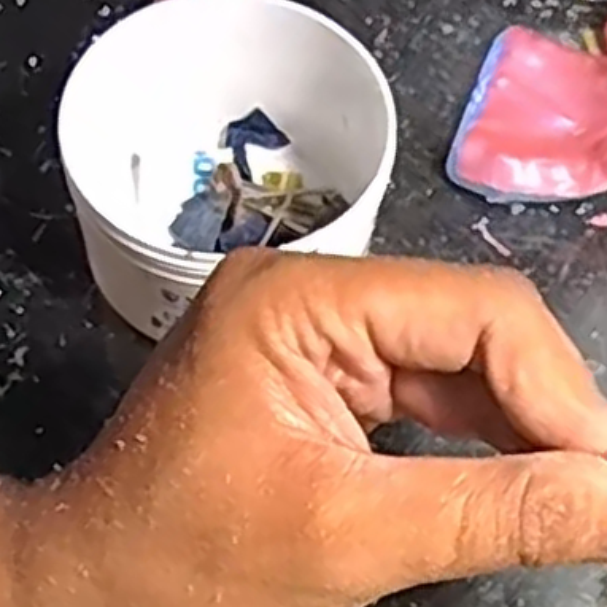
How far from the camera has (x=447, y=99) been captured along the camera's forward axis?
1.211ft

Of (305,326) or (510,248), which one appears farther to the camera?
(510,248)

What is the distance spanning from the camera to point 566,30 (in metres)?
0.39

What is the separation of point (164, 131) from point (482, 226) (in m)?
0.11

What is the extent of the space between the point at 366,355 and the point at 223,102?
6.74 inches

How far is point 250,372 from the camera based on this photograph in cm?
18.7

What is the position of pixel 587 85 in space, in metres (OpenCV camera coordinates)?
(0.095, -0.073, 0.355)

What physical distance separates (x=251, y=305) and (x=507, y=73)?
206 millimetres

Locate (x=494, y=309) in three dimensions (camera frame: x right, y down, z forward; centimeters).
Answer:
(3.4, 0.1, 18.3)

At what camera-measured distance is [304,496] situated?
18.0 cm

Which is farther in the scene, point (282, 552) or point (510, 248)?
point (510, 248)

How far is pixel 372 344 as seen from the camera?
7.40 inches

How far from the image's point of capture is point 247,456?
0.606 feet

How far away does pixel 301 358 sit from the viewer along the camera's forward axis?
0.19m

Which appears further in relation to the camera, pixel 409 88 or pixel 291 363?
pixel 409 88

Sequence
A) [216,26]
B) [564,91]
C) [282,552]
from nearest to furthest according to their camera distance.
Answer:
[282,552]
[216,26]
[564,91]

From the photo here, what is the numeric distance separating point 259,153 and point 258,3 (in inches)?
2.15

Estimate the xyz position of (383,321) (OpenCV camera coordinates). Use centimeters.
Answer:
(1.4, 0.3, 18.6)

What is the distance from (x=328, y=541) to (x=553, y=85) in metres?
0.23

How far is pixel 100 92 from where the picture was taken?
0.31m

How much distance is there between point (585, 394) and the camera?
0.603 feet

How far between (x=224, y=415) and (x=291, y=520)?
2.3cm

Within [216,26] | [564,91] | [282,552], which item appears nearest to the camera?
[282,552]
